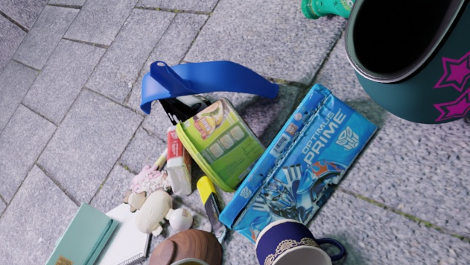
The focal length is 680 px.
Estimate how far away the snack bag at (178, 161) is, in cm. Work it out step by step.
Edge pixels: (174, 126), (176, 195)
Real size across the view ≈ 12.8 cm
Size in the image = √((176 - 174)² + (195 - 126)²) = 69 px
Depth = focal length × real size / size in the image = 680 × 12.8 / 69 = 126.1 cm
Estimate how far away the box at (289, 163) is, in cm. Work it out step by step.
Edge pixels: (347, 106), (248, 240)
Real size across the view ≈ 24.6 cm
Size in the image = √((347 - 248)² + (240 - 106)²) = 167 px
Depth = focal length × real size / size in the image = 680 × 24.6 / 167 = 100.2 cm
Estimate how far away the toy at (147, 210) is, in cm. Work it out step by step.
Edge pixels: (154, 191), (154, 235)
Real size across the view ≈ 8.2 cm
Size in the image = 235 - 191 = 44 px
Depth = focal length × real size / size in the image = 680 × 8.2 / 44 = 126.7 cm
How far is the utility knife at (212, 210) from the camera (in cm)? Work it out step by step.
Edge pixels: (202, 176), (225, 240)
Real size across the view ≈ 11.5 cm
Size in the image = √((225 - 202)² + (240 - 176)²) = 68 px
Depth = focal length × real size / size in the image = 680 × 11.5 / 68 = 115.0 cm
